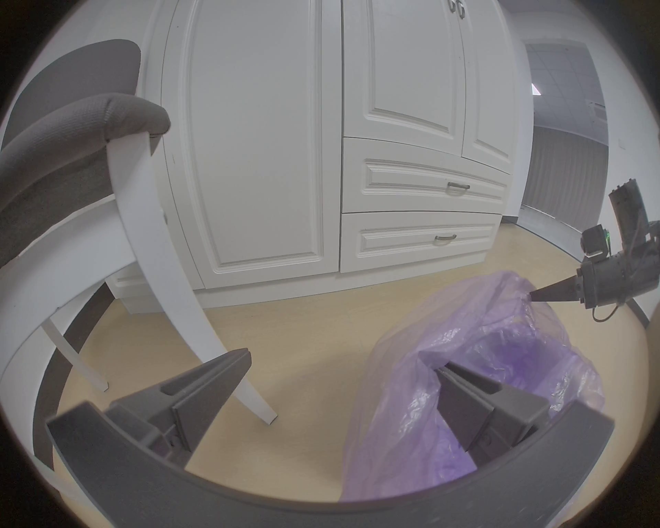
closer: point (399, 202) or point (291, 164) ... Point (291, 164).
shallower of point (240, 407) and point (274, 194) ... Point (240, 407).
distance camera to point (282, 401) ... 11.5 inches.
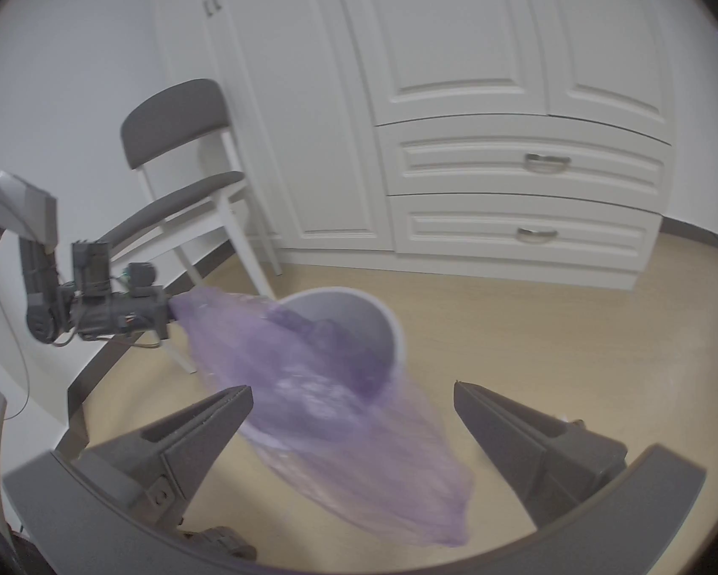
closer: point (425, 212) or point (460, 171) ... Point (460, 171).
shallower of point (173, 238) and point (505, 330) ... Point (173, 238).
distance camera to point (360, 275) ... 30.3 inches.
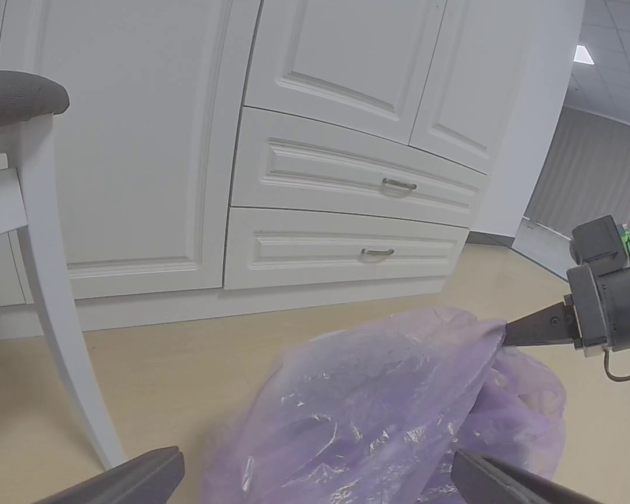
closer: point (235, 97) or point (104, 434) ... Point (104, 434).
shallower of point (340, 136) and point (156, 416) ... Point (156, 416).
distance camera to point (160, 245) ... 20.7 inches.
